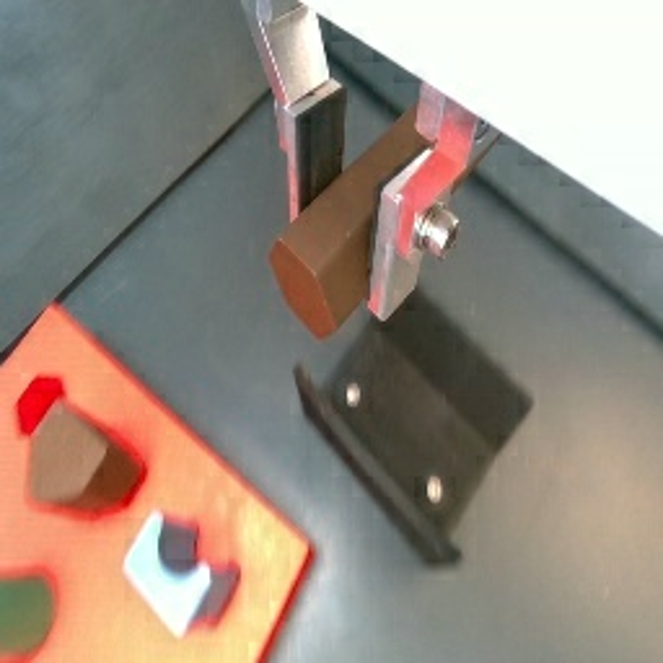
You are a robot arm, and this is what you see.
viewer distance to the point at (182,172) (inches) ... 15.0
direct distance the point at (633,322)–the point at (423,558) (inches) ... 8.8
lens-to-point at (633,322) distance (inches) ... 12.7
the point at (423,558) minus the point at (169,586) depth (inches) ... 3.2
